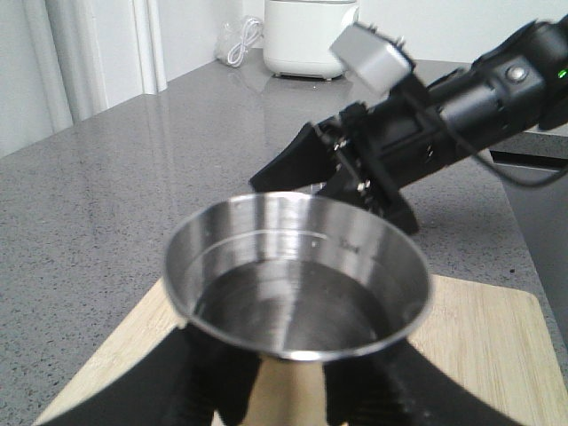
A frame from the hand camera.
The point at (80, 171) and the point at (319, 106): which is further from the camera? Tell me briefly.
The point at (319, 106) is further away.
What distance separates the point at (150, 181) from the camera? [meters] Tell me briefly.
The depth is 0.528 metres.
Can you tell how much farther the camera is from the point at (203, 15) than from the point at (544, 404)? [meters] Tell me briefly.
Roughly 0.806 metres.
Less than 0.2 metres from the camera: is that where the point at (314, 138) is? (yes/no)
No
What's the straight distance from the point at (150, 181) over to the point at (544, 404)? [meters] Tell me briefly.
Close to 0.437 metres.
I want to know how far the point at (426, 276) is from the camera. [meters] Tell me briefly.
0.081 metres or so.
